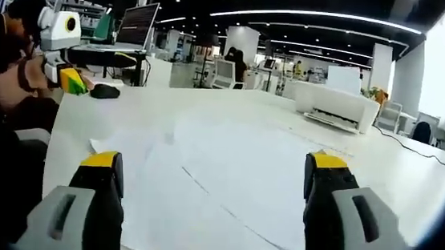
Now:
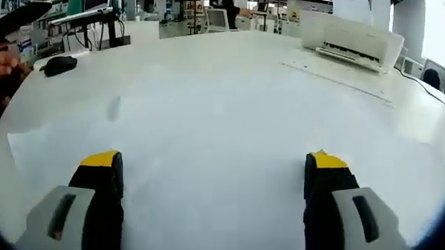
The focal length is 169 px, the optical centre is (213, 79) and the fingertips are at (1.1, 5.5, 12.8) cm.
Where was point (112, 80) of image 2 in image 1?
[149, 116]
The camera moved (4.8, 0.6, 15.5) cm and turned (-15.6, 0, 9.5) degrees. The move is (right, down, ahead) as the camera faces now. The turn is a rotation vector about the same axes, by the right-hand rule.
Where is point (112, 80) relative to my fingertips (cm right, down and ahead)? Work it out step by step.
Same point in image 1: (149, 116)
Lens distortion: too large to triangulate
Depth ≈ 24.9 cm
Right of the camera ≈ -16.9 cm
Down from the camera ≈ 0.2 cm
From the fingertips = (right, down, depth) - fingertips = (-16.9, 0.2, 24.9) - (1.1, 5.5, 12.8) = (-18.0, -5.3, 12.1) cm
Between the fingers? no
